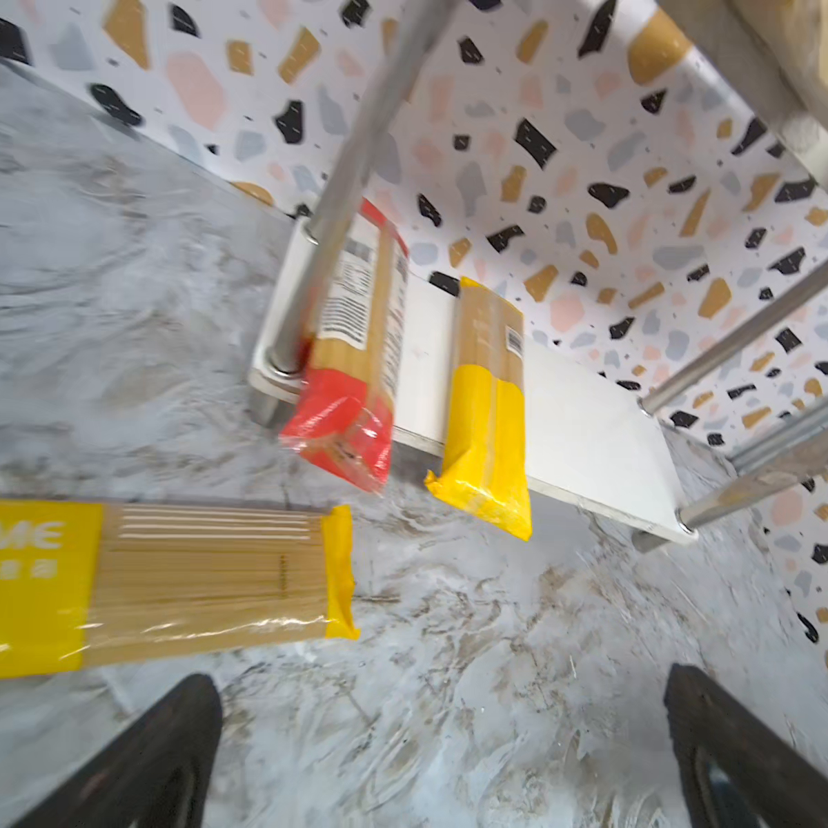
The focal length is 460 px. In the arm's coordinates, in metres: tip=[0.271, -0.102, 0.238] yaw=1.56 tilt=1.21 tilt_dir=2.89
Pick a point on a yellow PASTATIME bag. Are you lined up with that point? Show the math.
Yellow PASTATIME bag: pixel (7, 588)
Going straight down, the gripper lands at: (210, 791)
Offset right in the image: about -0.119 m
Offset up in the image: about 0.072 m
Image right, in the arm's axes = (cos(yaw), sin(yaw)) = (cos(1.56), sin(1.56)) = (0.011, 1.000)
Image up, in the arm's axes = (-sin(yaw), cos(yaw)) = (-1.000, 0.011)
Move = offset right * image right + offset up * image up = -0.119 * (0.011, 1.000) + 0.072 * (-1.000, 0.011) = (-0.073, -0.118) m
New position = tip + move = (0.271, -0.102) + (-0.073, -0.118) = (0.198, -0.220) m
Length of the move = sqrt((-0.073)^2 + (-0.118)^2) = 0.139 m
Lined up (within 0.02 m)? 0.139 >= 0.02, so no
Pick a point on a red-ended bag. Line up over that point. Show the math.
Red-ended bag: pixel (359, 359)
Going straight down, the gripper lands at: (210, 791)
Offset right in the image: about 0.013 m
Offset up in the image: about 0.218 m
Image right, in the arm's axes = (cos(yaw), sin(yaw)) = (cos(1.56), sin(1.56)) = (0.011, 1.000)
Image up, in the arm's axes = (-sin(yaw), cos(yaw)) = (-1.000, 0.011)
Move = offset right * image right + offset up * image up = 0.013 * (0.011, 1.000) + 0.218 * (-1.000, 0.011) = (-0.218, 0.015) m
New position = tip + move = (0.271, -0.102) + (-0.218, 0.015) = (0.053, -0.087) m
Length of the move = sqrt((-0.218)^2 + 0.015^2) = 0.219 m
Lined up to begin with (within 0.02 m)? 0.219 >= 0.02, so no
